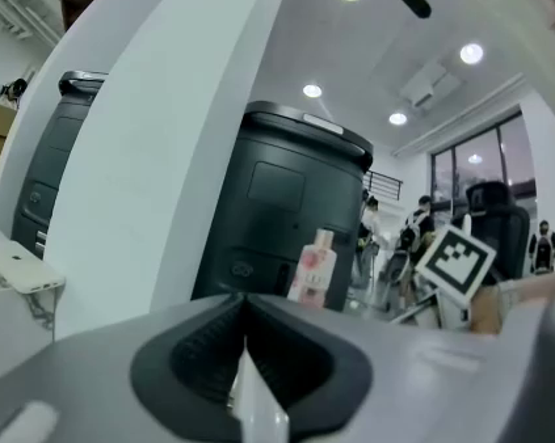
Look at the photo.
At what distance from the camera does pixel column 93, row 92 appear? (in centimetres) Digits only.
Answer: 42.2
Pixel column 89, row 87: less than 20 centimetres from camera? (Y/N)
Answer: N
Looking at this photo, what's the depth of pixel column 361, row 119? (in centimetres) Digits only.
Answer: 656.5
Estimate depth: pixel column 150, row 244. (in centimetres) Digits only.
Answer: 21.5
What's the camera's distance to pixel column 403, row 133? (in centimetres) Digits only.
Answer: 649.6
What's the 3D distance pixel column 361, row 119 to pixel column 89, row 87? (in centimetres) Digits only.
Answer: 791.1
